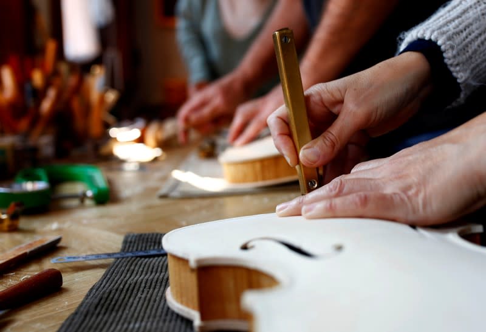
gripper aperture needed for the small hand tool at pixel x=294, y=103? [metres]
0.014 metres.
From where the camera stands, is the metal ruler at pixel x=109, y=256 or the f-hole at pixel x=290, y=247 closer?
The f-hole.
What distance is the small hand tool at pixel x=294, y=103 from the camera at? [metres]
0.540 metres.
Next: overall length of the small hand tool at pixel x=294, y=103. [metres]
0.123 metres.
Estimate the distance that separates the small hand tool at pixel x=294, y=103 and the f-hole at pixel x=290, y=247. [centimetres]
13.2 centimetres.
